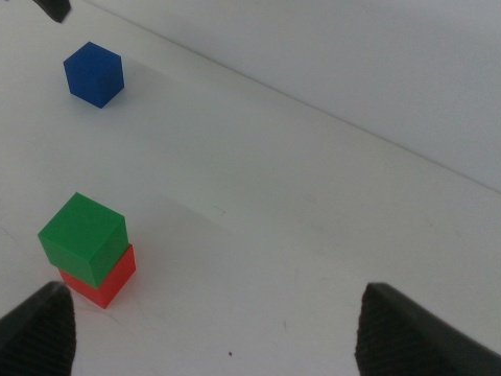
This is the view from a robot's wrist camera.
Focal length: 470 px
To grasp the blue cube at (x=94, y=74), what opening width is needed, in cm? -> 7.8 centimetres
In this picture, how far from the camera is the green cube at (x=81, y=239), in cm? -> 38.4 centimetres
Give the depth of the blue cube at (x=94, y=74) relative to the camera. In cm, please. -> 56.8 centimetres
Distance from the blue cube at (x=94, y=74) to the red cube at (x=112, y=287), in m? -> 0.265 metres
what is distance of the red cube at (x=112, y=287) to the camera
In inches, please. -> 17.5 inches
